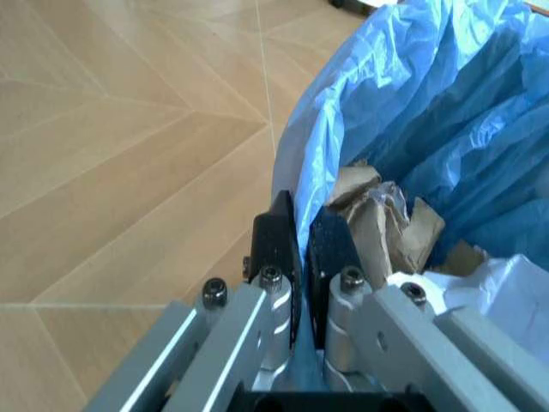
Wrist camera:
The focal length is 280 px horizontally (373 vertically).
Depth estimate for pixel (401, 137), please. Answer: In camera coordinates, pixel (401, 137) has a depth of 19.8 centimeters.
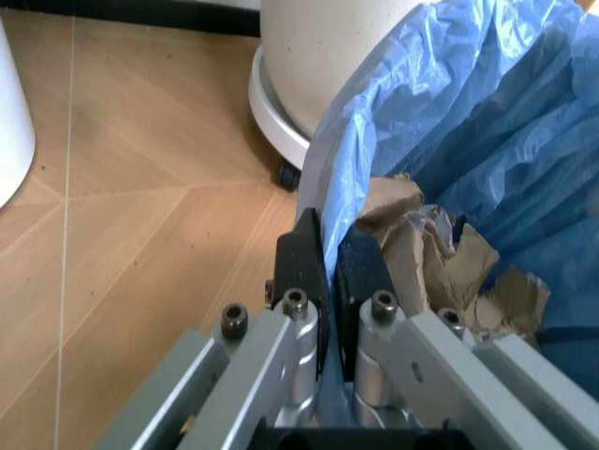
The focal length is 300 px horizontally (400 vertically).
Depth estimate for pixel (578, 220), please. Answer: In camera coordinates, pixel (578, 220) has a depth of 17.3 centimeters.
